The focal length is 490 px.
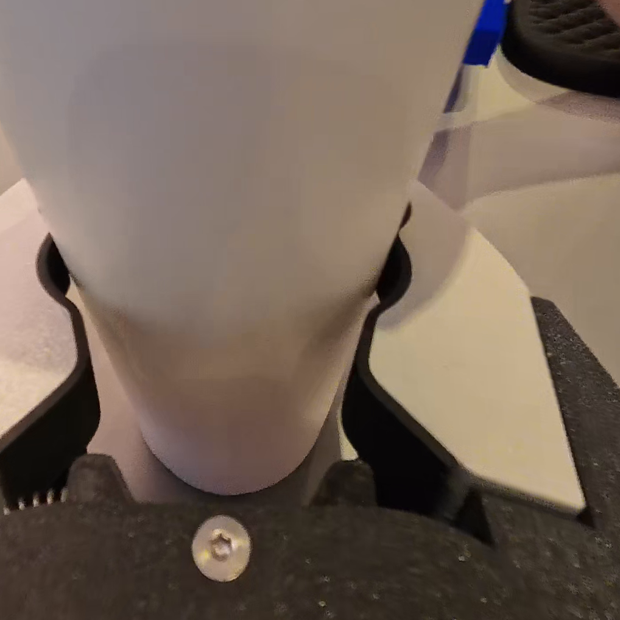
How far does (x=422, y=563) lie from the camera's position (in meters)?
0.06

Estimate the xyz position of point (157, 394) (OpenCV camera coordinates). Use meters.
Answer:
(-0.036, 0.018, 0.113)

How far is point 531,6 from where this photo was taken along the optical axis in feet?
1.16

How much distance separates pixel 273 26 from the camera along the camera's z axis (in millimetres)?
42

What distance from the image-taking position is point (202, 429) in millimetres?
125

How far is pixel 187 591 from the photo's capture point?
2.04 inches

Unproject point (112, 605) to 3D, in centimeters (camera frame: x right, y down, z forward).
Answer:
(-1.9, 2.6, 5.0)

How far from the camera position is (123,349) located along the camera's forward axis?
0.333ft

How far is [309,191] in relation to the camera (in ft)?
0.20

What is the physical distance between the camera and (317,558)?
56mm

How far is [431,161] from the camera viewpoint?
0.28 meters

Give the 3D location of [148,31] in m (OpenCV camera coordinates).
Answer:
(-0.015, -0.026, 0.040)
